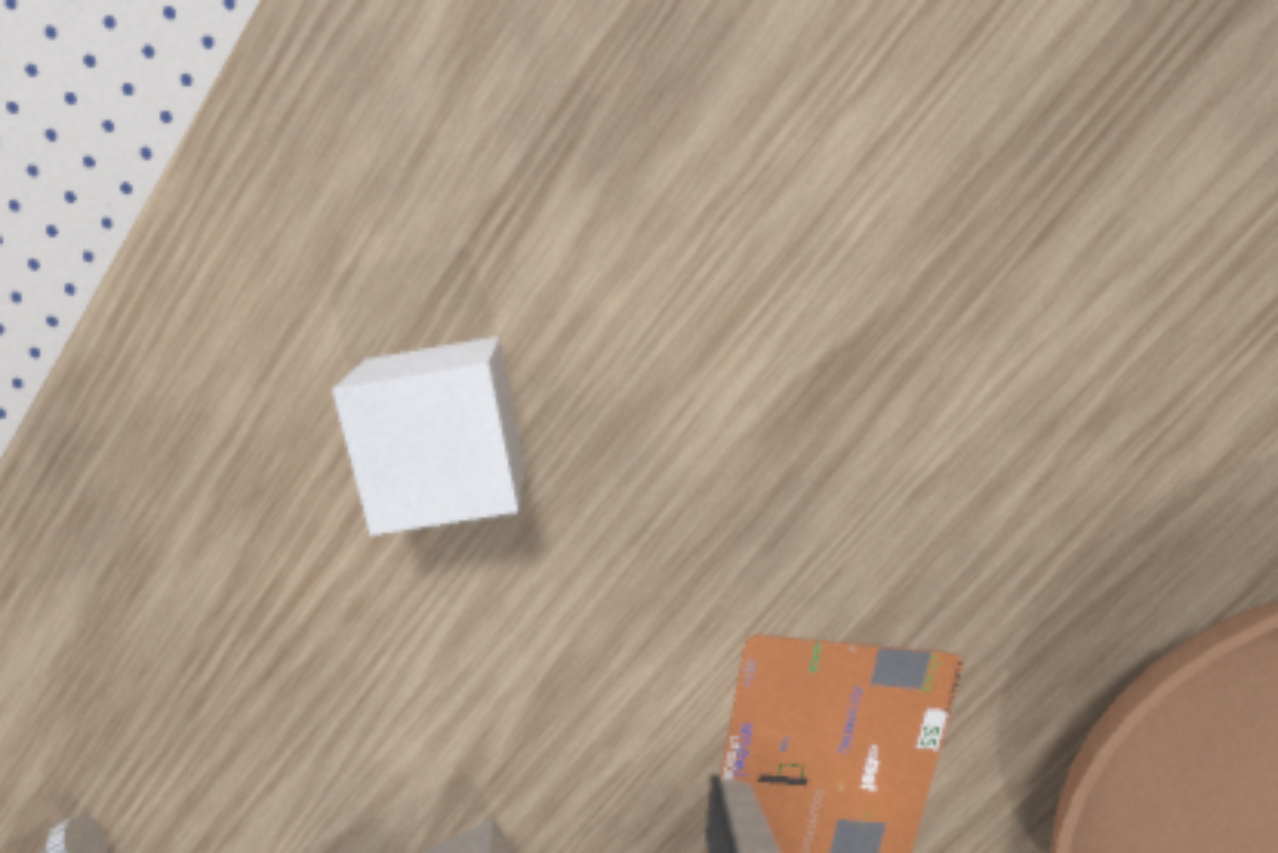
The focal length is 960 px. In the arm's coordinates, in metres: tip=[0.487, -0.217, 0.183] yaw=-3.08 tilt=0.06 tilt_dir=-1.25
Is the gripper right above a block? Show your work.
Block: pixel (432, 435)
Spot straight below the gripper: (426, 499)
Gap right in the picture ≈ 0.002 m
Gap up in the picture ≈ 0.013 m
Picture right, in the arm's axes = (cos(yaw), sin(yaw)) = (cos(-3.08), sin(-3.08)) = (-0.998, -0.062)
Picture up, in the arm's axes = (-sin(yaw), cos(yaw)) = (0.062, -0.998)
Move = gap right × picture right + gap up × picture up = 0.002 × (-0.998, -0.062) + 0.013 × (0.062, -0.998) = (-0.001, -0.013) m
Target = tip + move = (0.487, -0.217) + (-0.001, -0.013) = (0.486, -0.230) m
Distance to move = √((-0.001)² + (-0.013)²) = 0.013 m
Lined up (within 0.02 m)? 0.013 < 0.02, so yes
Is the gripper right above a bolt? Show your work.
Bolt: pixel (66, 851)
Spot straight below the gripper: (426, 499)
Gap right in the picture ≈ -0.095 m
Gap up in the picture ≈ -0.099 m
Picture right, in the arm's axes = (cos(yaw), sin(yaw)) = (cos(-3.08), sin(-3.08)) = (-0.998, -0.062)
Picture up, in the arm's axes = (-sin(yaw), cos(yaw)) = (0.062, -0.998)
Move = gap right × picture right + gap up × picture up = -0.095 × (-0.998, -0.062) + (-0.099) × (0.062, -0.998) = (0.089, 0.105) m
Target = tip + move = (0.487, -0.217) + (0.089, 0.105) = (0.576, -0.112) m
Distance to move = √(0.089² + 0.105²) = 0.138 m
Lined up (within 0.02 m)? 0.138 ≥ 0.02, so no
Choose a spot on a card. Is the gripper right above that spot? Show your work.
Card: pixel (839, 765)
Spot straight below the gripper: (426, 499)
Gap right in the picture ≈ 0.098 m
Gap up in the picture ≈ -0.079 m
Picture right, in the arm's axes = (cos(yaw), sin(yaw)) = (cos(-3.08), sin(-3.08)) = (-0.998, -0.062)
Picture up, in the arm's axes = (-sin(yaw), cos(yaw)) = (0.062, -0.998)
Move = gap right × picture right + gap up × picture up = 0.098 × (-0.998, -0.062) + (-0.079) × (0.062, -0.998) = (-0.103, 0.073) m
Target = tip + move = (0.487, -0.217) + (-0.103, 0.073) = (0.384, -0.144) m
Distance to move = √((-0.103)² + 0.073²) = 0.126 m
Lined up (within 0.02 m)? 0.126 ≥ 0.02, so no
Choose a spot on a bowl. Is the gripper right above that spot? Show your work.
Bowl: pixel (1224, 836)
Spot straight below the gripper: (426, 499)
Gap right in the picture ≈ 0.199 m
Gap up in the picture ≈ -0.096 m
Picture right, in the arm's axes = (cos(yaw), sin(yaw)) = (cos(-3.08), sin(-3.08)) = (-0.998, -0.062)
Picture up, in the arm's axes = (-sin(yaw), cos(yaw)) = (0.062, -0.998)
Move = gap right × picture right + gap up × picture up = 0.199 × (-0.998, -0.062) + (-0.096) × (0.062, -0.998) = (-0.205, 0.083) m
Target = tip + move = (0.487, -0.217) + (-0.205, 0.083) = (0.282, -0.134) m
Distance to move = √((-0.205)² + 0.083²) = 0.221 m
Lined up (within 0.02 m)? 0.221 ≥ 0.02, so no
